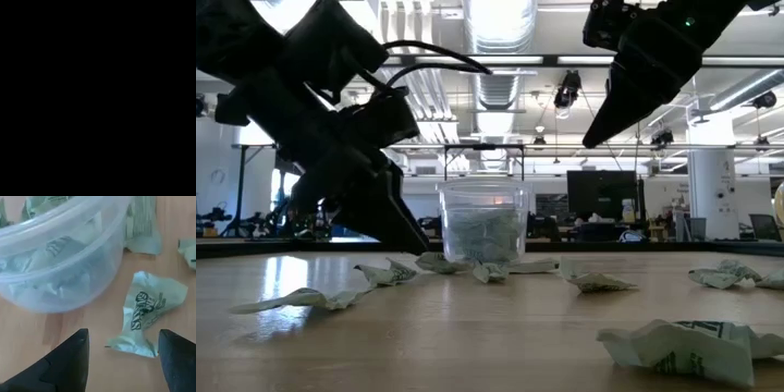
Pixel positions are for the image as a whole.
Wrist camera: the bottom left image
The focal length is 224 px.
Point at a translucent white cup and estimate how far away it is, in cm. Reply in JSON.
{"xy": [20, 243], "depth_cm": 6.1}
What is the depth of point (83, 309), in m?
0.140
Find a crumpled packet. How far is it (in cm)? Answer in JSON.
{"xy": [147, 308], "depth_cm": 12.9}
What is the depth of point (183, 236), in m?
0.156
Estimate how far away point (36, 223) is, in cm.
6.0
